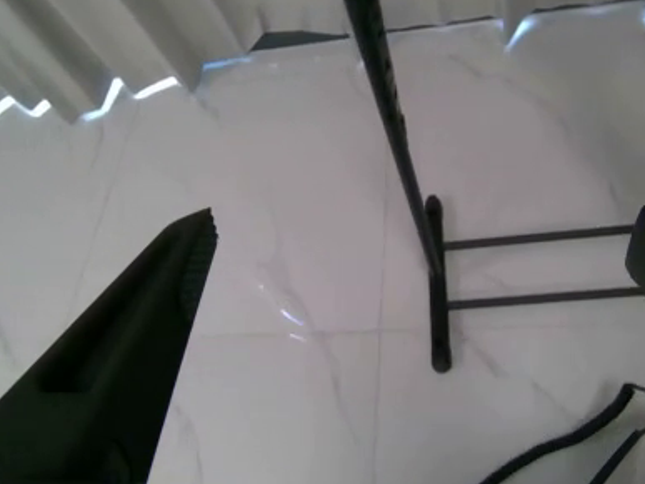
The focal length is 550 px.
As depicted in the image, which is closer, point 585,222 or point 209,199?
point 585,222

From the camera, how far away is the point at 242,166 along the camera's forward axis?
4.772 feet

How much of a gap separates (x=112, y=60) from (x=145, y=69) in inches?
3.54

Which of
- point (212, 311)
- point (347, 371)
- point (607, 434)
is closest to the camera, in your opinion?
point (607, 434)

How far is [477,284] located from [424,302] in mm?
120

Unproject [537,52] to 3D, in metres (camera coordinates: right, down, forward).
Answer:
(0.566, -0.496, 1.362)

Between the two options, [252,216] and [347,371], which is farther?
[252,216]

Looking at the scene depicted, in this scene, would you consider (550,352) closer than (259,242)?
Yes

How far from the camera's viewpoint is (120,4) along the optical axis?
1423 millimetres

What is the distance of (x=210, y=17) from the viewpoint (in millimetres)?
1542

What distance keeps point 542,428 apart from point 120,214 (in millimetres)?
1150

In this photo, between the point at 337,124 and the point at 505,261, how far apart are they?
58.3cm

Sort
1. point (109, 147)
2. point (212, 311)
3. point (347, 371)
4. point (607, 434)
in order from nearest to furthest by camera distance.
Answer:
point (607, 434) → point (347, 371) → point (212, 311) → point (109, 147)

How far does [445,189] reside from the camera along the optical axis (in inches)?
49.46

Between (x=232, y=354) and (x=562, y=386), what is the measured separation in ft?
2.254

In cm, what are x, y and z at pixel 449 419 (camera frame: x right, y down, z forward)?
(24.6, 34.3, 101.9)

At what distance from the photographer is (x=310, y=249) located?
1.279 meters

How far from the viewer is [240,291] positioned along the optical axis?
1.277 m

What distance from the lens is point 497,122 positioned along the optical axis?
130.0 centimetres

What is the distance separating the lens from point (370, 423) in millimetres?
1058

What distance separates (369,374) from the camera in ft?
3.619

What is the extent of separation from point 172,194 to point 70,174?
13.79 inches

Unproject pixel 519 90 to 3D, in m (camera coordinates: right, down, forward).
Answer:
(0.501, -0.381, 1.323)
